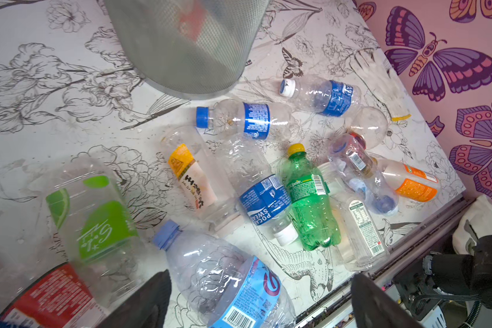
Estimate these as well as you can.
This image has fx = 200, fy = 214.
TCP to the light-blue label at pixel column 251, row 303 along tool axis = 82 millimeters.
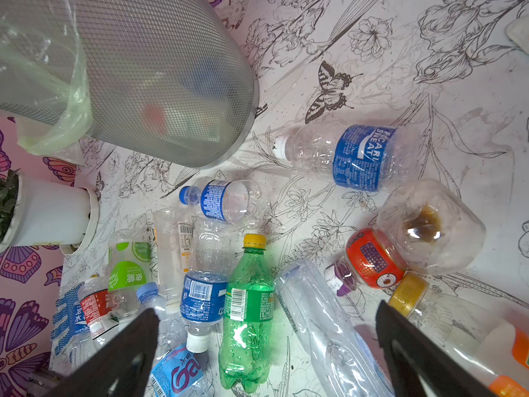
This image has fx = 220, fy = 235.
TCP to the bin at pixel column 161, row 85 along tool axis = 198 millimeters.
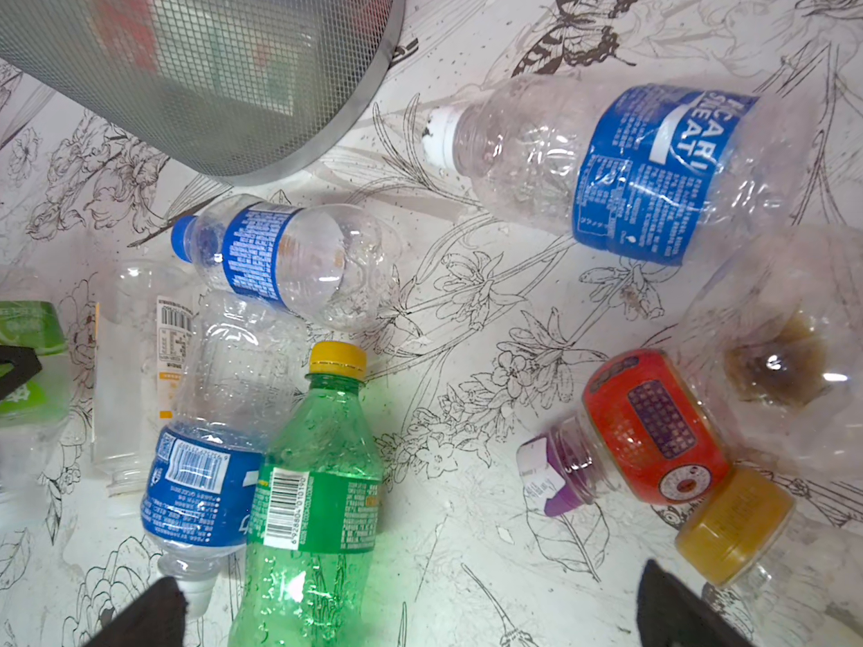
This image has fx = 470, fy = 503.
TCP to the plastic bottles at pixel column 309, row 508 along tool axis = 92 millimeters.
